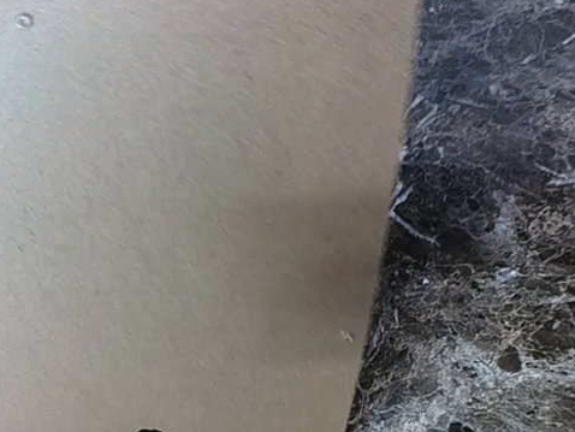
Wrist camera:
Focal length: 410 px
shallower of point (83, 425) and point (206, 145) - point (206, 145)
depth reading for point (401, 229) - 29 cm
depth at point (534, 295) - 22 cm
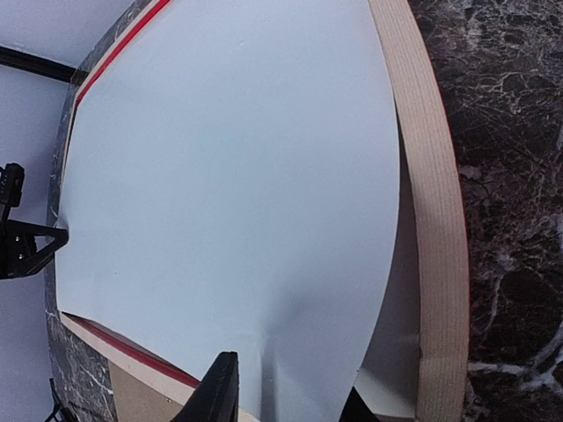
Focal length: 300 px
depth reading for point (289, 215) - 12 cm
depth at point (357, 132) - 11 cm
